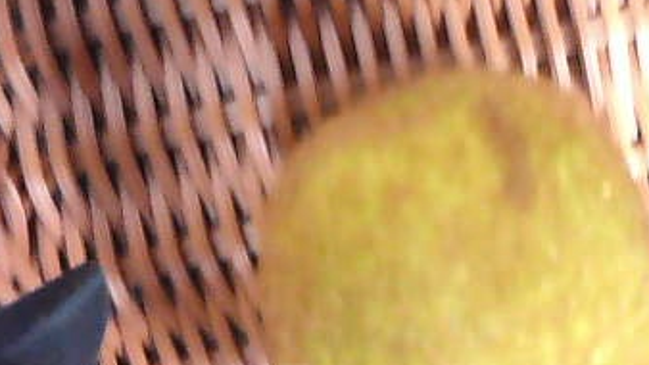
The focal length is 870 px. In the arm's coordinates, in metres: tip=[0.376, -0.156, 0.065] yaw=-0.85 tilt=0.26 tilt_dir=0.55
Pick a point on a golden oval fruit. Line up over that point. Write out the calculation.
Golden oval fruit: at (465, 302)
Going straight down, the gripper lands at: (440, 281)
Offset right in the image ≈ 0.003 m
Offset up in the image ≈ 0.003 m
Image right, in the arm's axes = (cos(yaw), sin(yaw)) = (cos(-0.85), sin(-0.85)) = (0.660, -0.751)
Image up, in the arm's axes = (-sin(yaw), cos(yaw)) = (0.751, 0.660)
Move = offset right · image right + offset up · image up = 0.003 · (0.660, -0.751) + 0.003 · (0.751, 0.660) = (0.004, 0.000) m
Goal = tip + move = (0.376, -0.156) + (0.004, 0.000) = (0.380, -0.156) m
Distance to move = √(0.004² + 0.000²) = 0.004 m
Lined up to begin with (within 0.02 m)? 0.004 < 0.02, so yes
